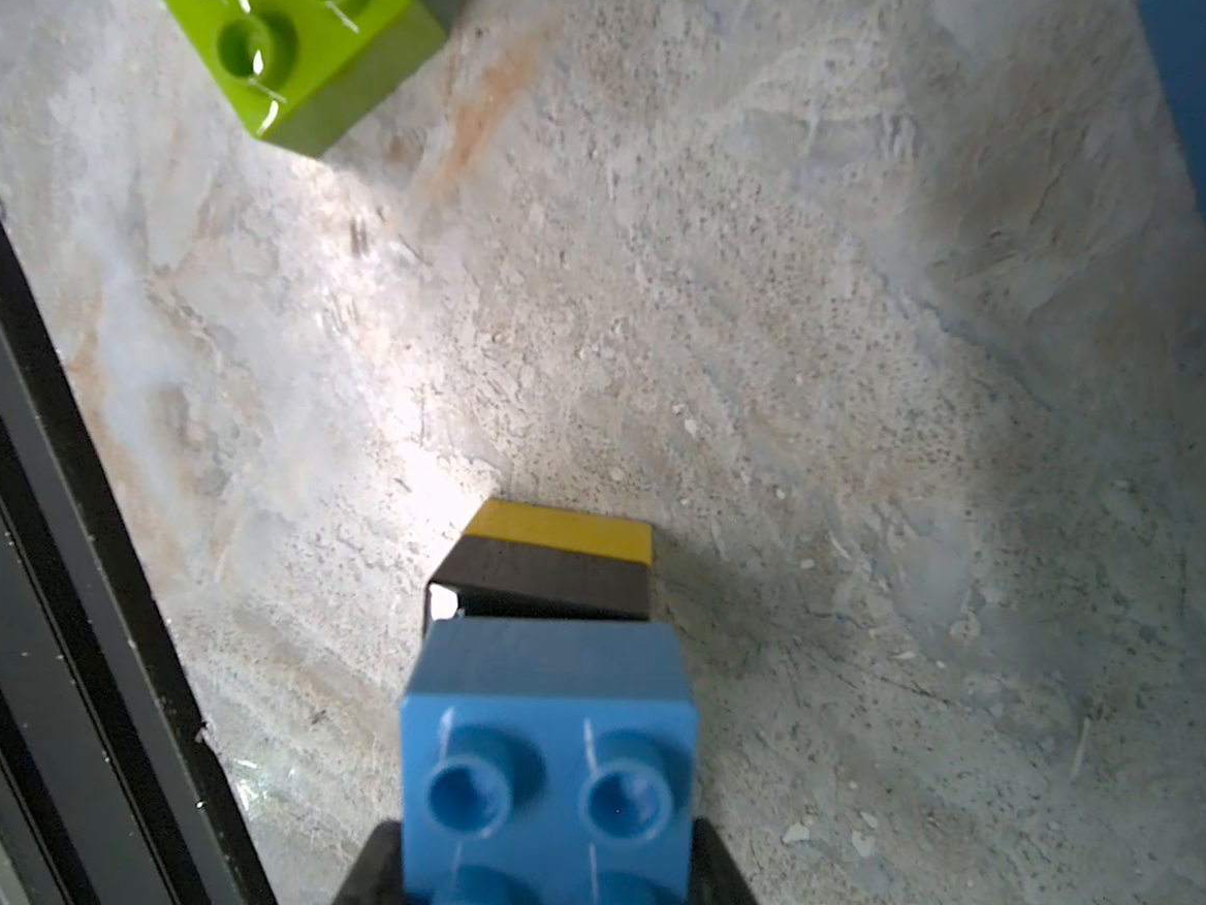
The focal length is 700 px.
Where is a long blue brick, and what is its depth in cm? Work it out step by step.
Location: (551, 722)
Edges: (404, 851), (690, 851)
Size in the image = 690 - 404 = 286 px
Actual size ≈ 3.2 cm
Distance = focal length × actual size / size in the image = 700 × 3.2 / 286 = 7.8 cm
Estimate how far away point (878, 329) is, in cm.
11.4
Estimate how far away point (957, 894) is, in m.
0.139
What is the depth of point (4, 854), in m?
0.170
